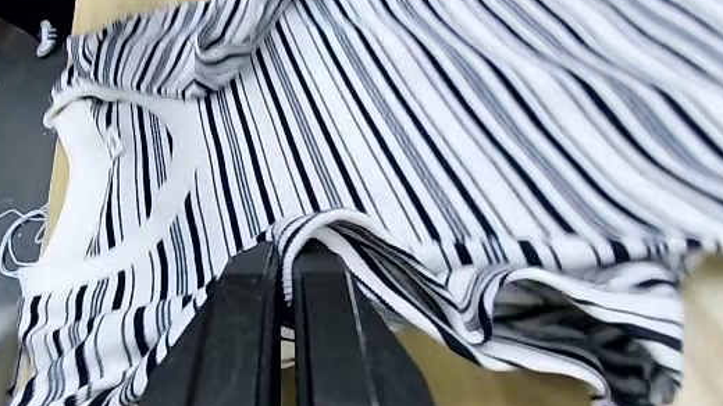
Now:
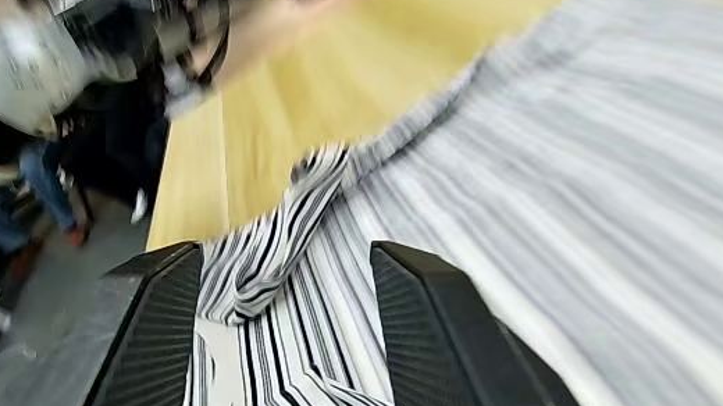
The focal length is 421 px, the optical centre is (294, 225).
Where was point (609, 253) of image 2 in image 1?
[625, 6]
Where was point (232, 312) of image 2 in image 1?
[192, 83]
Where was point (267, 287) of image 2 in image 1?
[236, 52]
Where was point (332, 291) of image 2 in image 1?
[312, 60]
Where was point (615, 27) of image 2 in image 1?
out of view
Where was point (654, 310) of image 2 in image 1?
[664, 55]
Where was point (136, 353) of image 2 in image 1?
on the gripper
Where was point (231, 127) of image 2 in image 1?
out of view
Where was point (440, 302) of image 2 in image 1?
on the gripper
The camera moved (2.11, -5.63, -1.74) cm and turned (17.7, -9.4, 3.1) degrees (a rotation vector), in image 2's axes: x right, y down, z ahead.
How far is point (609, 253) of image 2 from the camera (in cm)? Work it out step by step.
Same point in image 1: (625, 6)
Lens distortion: small
Without the rotation = (625, 6) rotated by (-17.7, 9.4, -3.1) degrees = (693, 114)
Shift in y = 114 - 253 = -139 px
Pixels from centre = 114 - 225 = -111 px
Depth = (focal length * move down - pixels from centre * move ahead) / shift = (421 * (-5.63) - (-111) * (-1.74)) / (-139) = (-2370.23 - 193.14) / (-139) = -2563.37 / (-139) = 18.4 cm
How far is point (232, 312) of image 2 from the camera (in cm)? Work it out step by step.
Same point in image 1: (192, 83)
Lens distortion: small
Without the rotation = (192, 83) rotated by (-17.7, 9.4, -3.1) degrees = (263, 224)
Shift in y = 224 - 312 = -88 px
Pixels from centre = 224 - 225 = -1 px
Depth = (focal length * move down - pixels from centre * move ahead) / shift = (421 * (-5.63) - (-1) * (-1.74)) / (-88) = (-2370.23 - 1.74) / (-88) = -2371.97 / (-88) = 27.0 cm
